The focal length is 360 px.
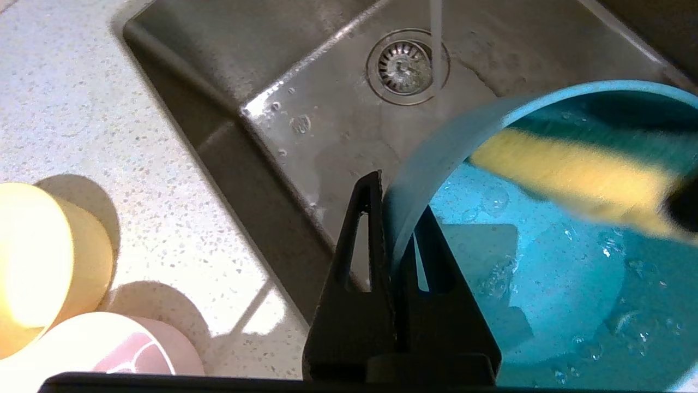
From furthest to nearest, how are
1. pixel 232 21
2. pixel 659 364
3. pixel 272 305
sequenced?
pixel 232 21 → pixel 272 305 → pixel 659 364

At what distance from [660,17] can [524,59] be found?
13.7cm

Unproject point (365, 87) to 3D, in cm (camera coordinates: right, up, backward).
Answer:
(2.0, 15.3, -46.9)

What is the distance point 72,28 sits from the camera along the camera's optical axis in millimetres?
311

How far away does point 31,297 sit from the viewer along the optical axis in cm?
26.7

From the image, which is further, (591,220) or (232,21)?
(232,21)

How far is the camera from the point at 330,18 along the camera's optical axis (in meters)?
0.448

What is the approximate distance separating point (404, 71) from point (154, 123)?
31.3 cm

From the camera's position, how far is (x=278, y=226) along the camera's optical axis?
1.078 ft

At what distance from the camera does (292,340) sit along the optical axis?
0.773 feet

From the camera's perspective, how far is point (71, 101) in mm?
295

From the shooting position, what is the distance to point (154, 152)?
0.276m

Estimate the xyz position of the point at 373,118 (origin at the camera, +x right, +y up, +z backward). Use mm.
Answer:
(31, 111, -462)

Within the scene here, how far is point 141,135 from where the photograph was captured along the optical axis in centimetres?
28.1

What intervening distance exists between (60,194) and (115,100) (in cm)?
8.6

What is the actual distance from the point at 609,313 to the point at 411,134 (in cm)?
34.3

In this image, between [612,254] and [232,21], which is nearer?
[612,254]

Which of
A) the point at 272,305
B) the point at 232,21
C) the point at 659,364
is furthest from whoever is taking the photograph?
the point at 232,21

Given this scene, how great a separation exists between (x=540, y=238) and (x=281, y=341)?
0.172 m

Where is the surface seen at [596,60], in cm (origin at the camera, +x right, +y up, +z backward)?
(31.3, 18.1, -44.5)

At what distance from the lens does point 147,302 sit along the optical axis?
0.254 meters

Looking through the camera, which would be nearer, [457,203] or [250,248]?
[457,203]

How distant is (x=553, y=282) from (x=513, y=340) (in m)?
0.029
